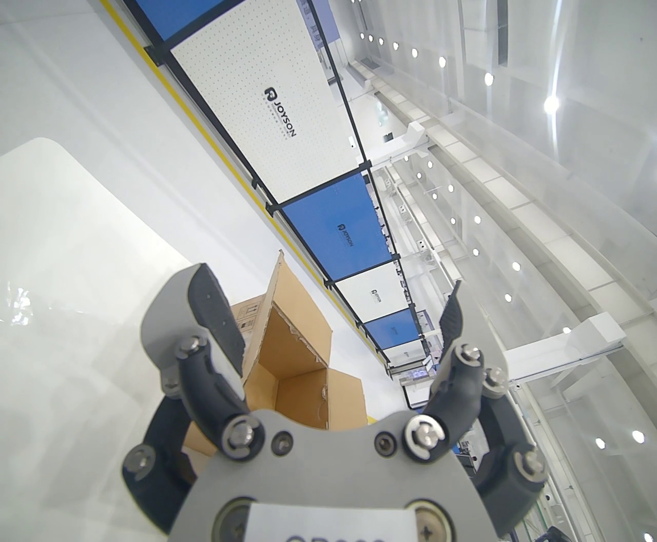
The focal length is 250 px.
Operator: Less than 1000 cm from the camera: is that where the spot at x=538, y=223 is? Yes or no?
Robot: Yes
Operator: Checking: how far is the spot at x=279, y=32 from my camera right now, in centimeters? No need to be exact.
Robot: Around 162 cm
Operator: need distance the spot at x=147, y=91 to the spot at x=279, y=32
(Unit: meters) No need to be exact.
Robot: Around 0.98 m
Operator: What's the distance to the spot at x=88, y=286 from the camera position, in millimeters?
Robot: Around 346 mm
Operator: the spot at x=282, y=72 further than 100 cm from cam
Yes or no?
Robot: Yes
